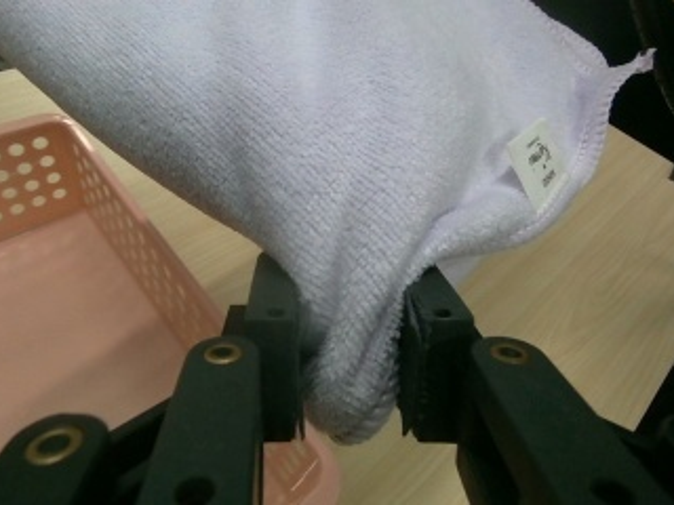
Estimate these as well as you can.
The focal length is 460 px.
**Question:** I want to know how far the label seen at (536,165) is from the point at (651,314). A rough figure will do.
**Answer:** roughly 38cm

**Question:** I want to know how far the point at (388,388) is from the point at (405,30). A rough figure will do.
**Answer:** roughly 9cm

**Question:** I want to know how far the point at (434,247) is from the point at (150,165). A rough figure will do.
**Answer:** roughly 6cm

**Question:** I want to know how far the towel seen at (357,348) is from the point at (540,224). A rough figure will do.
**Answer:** roughly 6cm

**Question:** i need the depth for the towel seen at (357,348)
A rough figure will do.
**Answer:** Looks like 9cm.

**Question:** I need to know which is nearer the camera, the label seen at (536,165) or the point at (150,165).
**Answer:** Pretty sure it's the point at (150,165).

